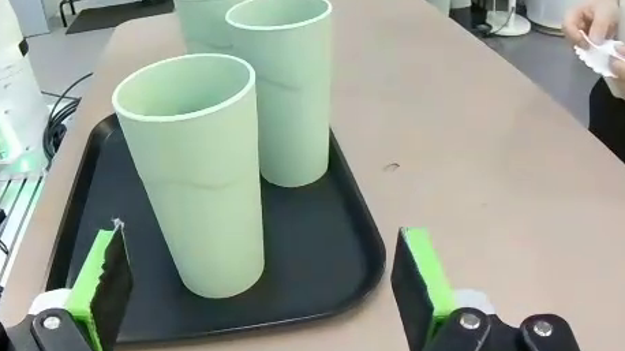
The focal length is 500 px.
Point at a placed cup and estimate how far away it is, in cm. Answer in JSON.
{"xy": [175, 145], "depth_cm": 26.4}
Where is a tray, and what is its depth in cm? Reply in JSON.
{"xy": [324, 245], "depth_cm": 37.3}
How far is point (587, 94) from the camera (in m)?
2.076
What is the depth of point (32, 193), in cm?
72.9
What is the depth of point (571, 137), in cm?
45.1
